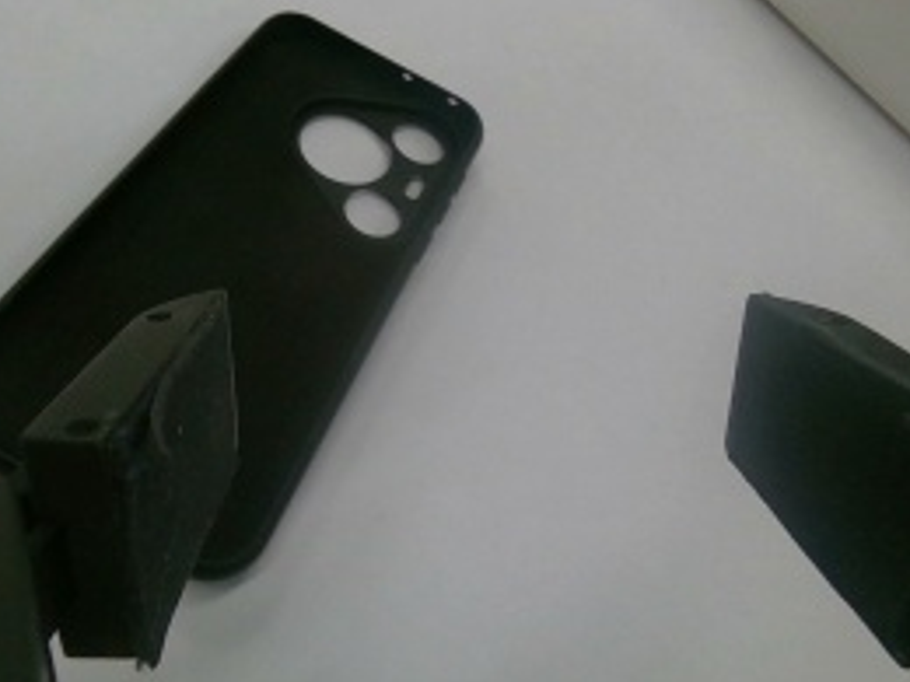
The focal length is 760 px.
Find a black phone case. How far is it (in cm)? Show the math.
Position in the image: (218, 218)
Endpoints: (90, 210), (361, 356)
Apparent span = √((361 - 90)² + (356 - 210)²) = 308 px
Actual span ≈ 7.9 cm
Distance = focal length × actual span / apparent span = 760 × 7.9 / 308 = 19.5 cm
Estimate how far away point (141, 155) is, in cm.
20.3
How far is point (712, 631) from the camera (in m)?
0.195
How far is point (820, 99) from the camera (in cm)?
34.2
